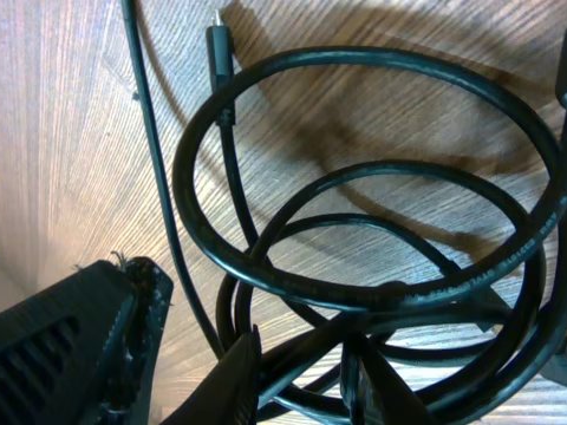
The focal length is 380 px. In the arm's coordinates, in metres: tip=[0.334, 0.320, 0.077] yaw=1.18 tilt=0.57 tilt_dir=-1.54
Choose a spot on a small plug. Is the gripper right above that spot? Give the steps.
Small plug: pixel (219, 36)
Where the gripper would land: (304, 352)
Error right in the image ≈ -0.084 m
Error up in the image ≈ 0.049 m
Image right, in the arm's axes = (cos(yaw), sin(yaw)) = (cos(1.18), sin(1.18)) = (0.381, 0.925)
Image up, in the arm's axes = (-sin(yaw), cos(yaw)) = (-0.925, 0.381)
Move = error right × image right + error up × image up = -0.084 × (0.381, 0.925) + 0.049 × (-0.925, 0.381) = (-0.077, -0.059) m
Goal = tip + move = (0.334, 0.320) + (-0.077, -0.059) = (0.257, 0.261) m
Distance to move = √((-0.077)² + (-0.059)²) = 0.097 m
Lined up (within 0.02 m)? 0.097 ≥ 0.02, so no
